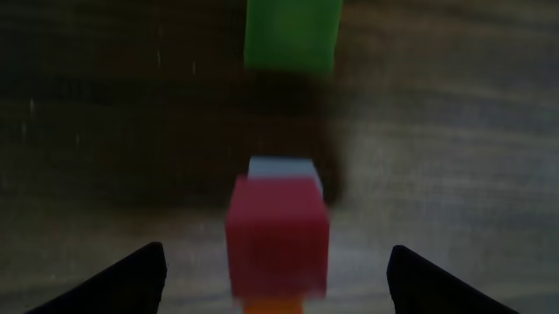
whats the distance to the green cube from the gripper fingers -> It measures 7.5 cm.
